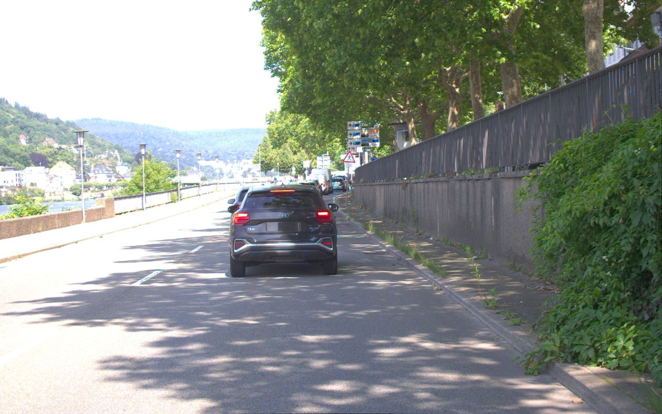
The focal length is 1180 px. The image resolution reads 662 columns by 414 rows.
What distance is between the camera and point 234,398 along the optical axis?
8.51m

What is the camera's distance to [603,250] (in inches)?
409

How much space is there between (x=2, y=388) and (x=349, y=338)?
379 cm

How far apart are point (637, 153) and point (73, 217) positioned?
42068 mm

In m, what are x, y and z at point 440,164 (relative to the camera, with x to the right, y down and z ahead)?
(2.87, -0.99, 30.28)

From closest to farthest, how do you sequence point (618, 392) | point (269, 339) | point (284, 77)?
point (618, 392) → point (269, 339) → point (284, 77)

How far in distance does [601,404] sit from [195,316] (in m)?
7.01

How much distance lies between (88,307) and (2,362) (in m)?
4.96

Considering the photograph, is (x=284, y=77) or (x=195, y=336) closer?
(x=195, y=336)

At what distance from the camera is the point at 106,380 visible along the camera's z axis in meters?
9.43

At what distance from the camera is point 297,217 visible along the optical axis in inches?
735

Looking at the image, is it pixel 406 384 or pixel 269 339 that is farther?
pixel 269 339

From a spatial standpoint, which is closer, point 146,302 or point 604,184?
point 604,184

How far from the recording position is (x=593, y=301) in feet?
33.1

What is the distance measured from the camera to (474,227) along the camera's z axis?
22.7 metres

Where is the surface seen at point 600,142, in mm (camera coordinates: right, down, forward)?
(2945, -652, 12793)

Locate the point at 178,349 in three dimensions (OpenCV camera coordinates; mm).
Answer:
(-1434, 1383, 11246)

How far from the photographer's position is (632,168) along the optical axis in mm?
9171

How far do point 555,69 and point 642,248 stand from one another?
1777 inches

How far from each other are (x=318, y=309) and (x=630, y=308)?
215 inches

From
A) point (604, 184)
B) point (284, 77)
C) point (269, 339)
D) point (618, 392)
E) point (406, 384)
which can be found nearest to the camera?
point (618, 392)

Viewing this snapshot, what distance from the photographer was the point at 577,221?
10035mm

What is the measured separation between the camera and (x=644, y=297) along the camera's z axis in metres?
9.54
